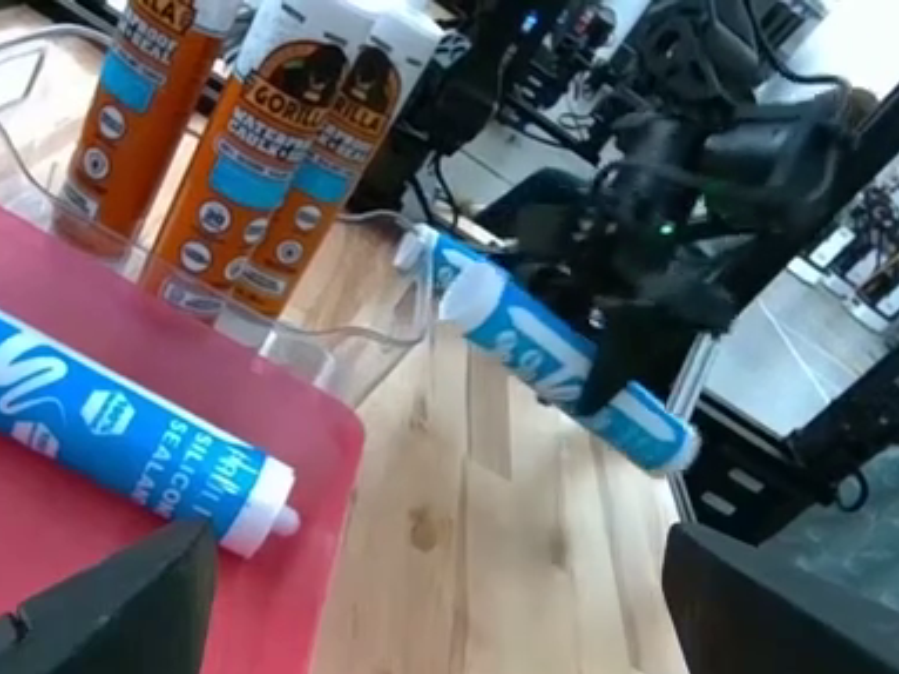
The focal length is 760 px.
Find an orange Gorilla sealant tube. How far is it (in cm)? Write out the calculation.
Pixel: (212, 221)
Edge pixels: (209, 122), (297, 166)
Apparent span = √((297 − 209)² + (166 − 122)²) = 98 px
Real span ≈ 4.6 cm
Distance = focal length × real span ÷ apparent span = 760 × 4.6 ÷ 98 = 35.7 cm
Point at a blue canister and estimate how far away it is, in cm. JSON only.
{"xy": [489, 306], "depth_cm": 49.8}
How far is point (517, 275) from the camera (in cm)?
57.7
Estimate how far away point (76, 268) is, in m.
0.368
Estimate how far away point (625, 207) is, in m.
0.506
